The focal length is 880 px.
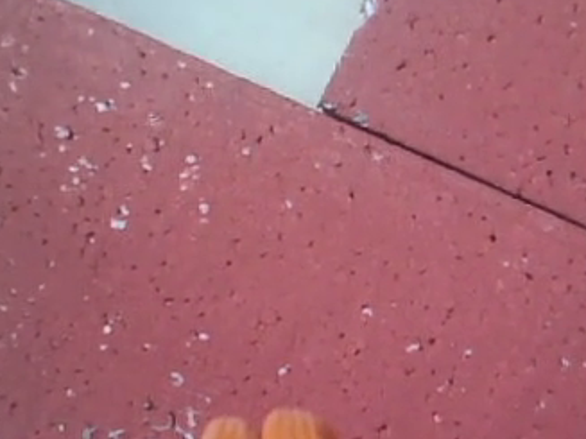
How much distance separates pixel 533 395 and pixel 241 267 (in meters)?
0.076

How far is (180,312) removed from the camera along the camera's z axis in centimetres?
22.1

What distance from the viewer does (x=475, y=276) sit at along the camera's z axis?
0.213 m

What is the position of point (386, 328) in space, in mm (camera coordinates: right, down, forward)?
(23, 27, 215)

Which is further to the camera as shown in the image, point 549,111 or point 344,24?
point 344,24

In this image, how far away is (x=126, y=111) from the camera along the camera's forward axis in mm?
226

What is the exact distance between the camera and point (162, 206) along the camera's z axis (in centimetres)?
22.3

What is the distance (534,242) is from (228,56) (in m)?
0.112

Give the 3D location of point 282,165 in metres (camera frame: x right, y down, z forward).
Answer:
(-0.003, -0.013, 0.221)

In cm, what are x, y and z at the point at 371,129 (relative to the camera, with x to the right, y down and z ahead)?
(1.9, -2.2, 22.0)

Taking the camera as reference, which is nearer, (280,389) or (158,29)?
(280,389)

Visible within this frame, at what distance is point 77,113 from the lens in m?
0.228

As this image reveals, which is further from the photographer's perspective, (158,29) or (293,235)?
(158,29)

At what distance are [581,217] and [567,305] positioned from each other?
21 mm

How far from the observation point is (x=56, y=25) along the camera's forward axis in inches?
9.08

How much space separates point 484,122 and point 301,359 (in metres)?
0.073

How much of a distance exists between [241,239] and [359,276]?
0.031 m

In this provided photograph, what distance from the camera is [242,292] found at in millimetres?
219

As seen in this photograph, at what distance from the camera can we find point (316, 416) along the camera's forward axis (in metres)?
0.215

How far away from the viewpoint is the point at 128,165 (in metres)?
0.225

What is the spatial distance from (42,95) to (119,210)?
0.120 feet
